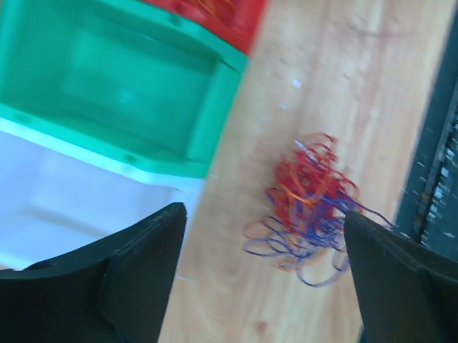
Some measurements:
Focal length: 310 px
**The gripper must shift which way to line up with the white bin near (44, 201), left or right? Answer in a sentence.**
Relative to the gripper, the white bin near (44, 201) is on the left.

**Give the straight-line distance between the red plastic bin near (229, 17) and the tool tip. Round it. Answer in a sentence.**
Measured from the fingertips, the red plastic bin near (229, 17) is 19 cm away.

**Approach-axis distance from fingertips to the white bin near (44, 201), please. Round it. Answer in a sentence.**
The along-axis distance from the fingertips to the white bin near (44, 201) works out to 10 cm.

